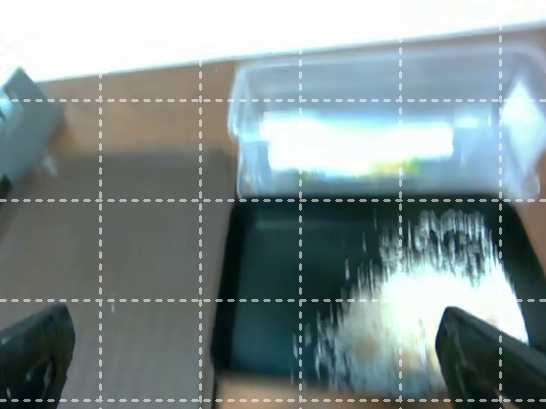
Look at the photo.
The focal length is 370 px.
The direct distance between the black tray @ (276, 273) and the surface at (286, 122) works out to 21 cm.
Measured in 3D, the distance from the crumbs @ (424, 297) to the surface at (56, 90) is 67 cm.
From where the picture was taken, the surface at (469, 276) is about 36 cm away.
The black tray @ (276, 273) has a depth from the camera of 37 cm.
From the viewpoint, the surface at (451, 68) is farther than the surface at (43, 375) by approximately 35 cm.
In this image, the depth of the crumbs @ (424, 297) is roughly 35 cm.
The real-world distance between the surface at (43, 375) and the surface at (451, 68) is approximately 47 cm.
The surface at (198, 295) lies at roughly 36 cm from the camera.
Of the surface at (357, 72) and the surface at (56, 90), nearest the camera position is the surface at (357, 72).
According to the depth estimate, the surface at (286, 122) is 48 cm from the camera.
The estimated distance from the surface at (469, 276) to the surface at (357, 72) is 25 cm.
